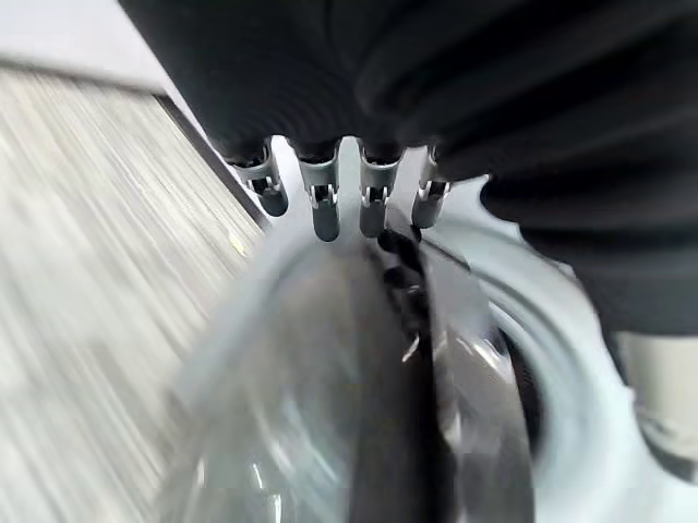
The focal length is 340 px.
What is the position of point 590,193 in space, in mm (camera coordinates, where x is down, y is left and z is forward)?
(-21, -55, 81)

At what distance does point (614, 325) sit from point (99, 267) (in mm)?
815

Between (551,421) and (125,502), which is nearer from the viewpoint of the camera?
(551,421)

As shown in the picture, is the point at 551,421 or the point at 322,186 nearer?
the point at 322,186

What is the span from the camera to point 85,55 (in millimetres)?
945

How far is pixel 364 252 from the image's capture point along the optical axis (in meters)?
0.123

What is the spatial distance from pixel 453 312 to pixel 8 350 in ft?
2.233

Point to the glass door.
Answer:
(360,392)

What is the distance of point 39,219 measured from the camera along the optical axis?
65.9 cm

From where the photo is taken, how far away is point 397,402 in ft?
0.383

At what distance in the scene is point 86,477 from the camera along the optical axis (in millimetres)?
475

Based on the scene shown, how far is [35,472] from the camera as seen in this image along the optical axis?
17.55 inches

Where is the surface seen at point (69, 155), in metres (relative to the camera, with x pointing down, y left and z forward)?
(-0.290, 0.668, 0.789)

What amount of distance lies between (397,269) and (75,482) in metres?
0.608

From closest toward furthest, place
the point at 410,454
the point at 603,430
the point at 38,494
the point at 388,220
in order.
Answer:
the point at 410,454, the point at 388,220, the point at 603,430, the point at 38,494

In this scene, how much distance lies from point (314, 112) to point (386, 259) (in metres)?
0.054

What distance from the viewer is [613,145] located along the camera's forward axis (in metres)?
0.069

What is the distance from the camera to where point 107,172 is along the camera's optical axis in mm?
823
